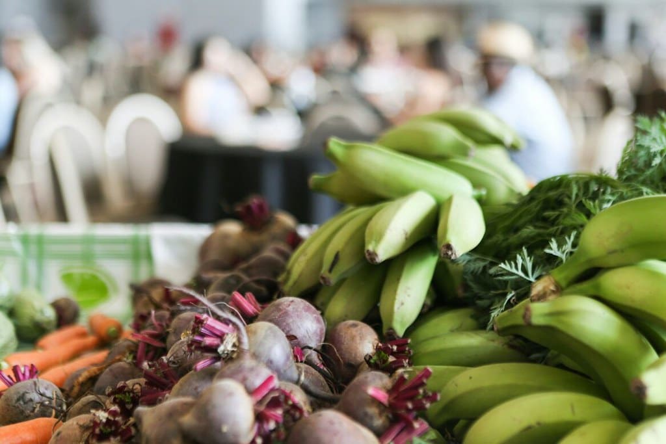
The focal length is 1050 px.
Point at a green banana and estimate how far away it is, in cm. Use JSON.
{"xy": [502, 389], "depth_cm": 101.9}
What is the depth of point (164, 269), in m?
1.67
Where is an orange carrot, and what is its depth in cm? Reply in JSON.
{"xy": [54, 353], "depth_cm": 138.9}
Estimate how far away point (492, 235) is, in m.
1.22
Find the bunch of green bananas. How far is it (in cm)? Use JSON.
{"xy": [404, 214], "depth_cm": 116.0}
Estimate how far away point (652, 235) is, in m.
1.02
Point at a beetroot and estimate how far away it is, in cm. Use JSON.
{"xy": [296, 321], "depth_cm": 106.3}
